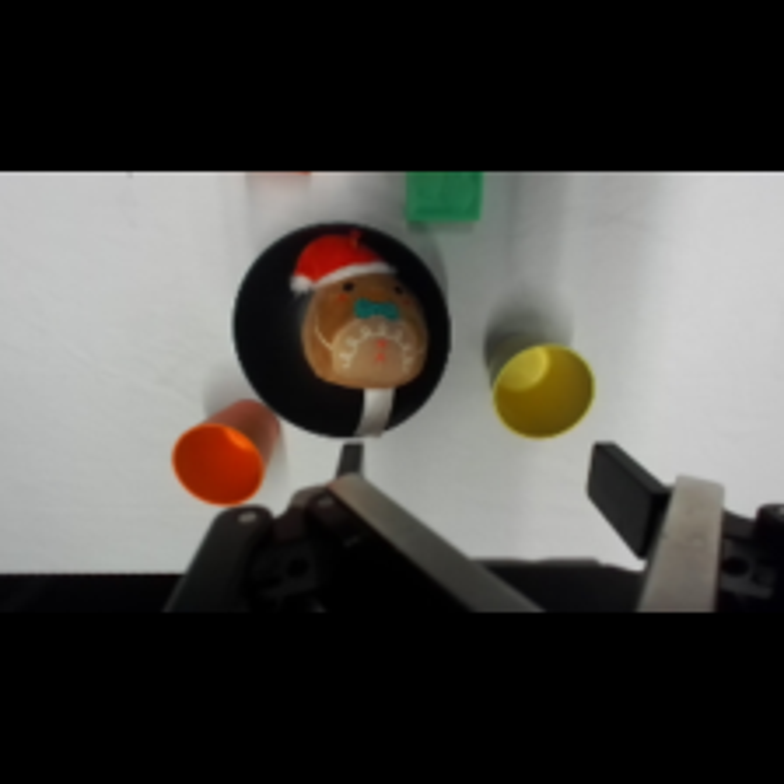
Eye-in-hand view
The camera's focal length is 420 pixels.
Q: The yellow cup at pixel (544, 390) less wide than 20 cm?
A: Yes
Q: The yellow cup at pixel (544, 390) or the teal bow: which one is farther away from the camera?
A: It would be the yellow cup.
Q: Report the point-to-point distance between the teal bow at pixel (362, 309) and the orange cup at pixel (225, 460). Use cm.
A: I'd say 21.6 cm.
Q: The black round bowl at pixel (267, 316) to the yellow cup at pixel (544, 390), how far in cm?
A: The distance is about 25.9 cm.
